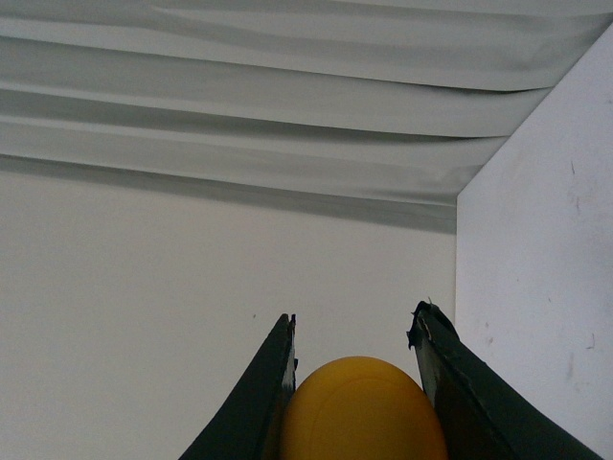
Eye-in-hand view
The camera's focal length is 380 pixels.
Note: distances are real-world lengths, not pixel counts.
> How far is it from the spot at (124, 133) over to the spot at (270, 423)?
Approximately 0.733 m.
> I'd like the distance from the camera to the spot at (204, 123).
Approximately 0.639 m.
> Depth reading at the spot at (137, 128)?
Approximately 0.672 m.
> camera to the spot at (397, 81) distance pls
Approximately 0.512 m.
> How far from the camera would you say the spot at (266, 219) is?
Approximately 0.867 m.
